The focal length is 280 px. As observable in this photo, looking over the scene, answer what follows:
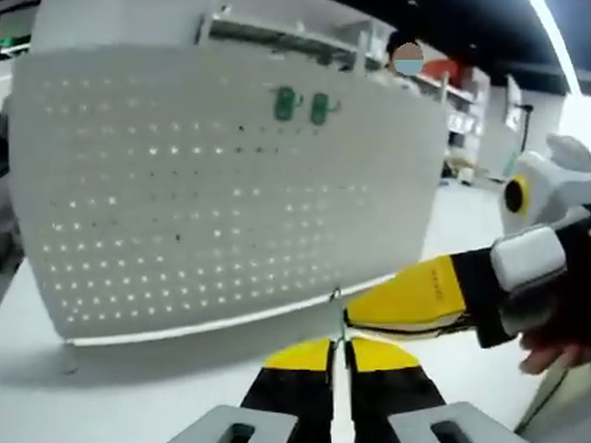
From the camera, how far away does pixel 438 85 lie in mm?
3083

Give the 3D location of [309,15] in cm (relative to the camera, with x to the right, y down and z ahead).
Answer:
(7.3, -227.6, 253.8)

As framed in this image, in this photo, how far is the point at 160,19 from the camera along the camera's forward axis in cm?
193.6

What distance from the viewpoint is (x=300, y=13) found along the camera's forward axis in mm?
2492

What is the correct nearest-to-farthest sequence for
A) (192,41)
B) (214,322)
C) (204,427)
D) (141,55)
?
(204,427) → (141,55) → (214,322) → (192,41)

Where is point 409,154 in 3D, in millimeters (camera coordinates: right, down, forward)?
(200, -118, 463)

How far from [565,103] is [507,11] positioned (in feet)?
8.658

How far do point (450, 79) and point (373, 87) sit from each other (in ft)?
14.576

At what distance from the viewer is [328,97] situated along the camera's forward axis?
0.349 m

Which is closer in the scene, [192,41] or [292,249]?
[292,249]

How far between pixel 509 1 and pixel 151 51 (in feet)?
11.695

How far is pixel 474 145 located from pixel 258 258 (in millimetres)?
4764

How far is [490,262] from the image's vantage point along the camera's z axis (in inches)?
3.65

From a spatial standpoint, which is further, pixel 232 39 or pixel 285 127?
pixel 232 39

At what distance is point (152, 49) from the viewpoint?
0.230 metres

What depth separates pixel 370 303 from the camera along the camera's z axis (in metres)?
0.104

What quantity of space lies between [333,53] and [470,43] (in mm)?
2297

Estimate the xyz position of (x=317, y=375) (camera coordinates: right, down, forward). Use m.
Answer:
(0.005, 0.048, 0.078)

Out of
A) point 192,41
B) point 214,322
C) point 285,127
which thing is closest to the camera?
point 285,127

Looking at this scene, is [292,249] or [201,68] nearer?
[201,68]

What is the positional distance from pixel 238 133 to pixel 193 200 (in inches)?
3.68

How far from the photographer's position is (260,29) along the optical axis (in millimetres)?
2011

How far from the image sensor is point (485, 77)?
3.682 metres
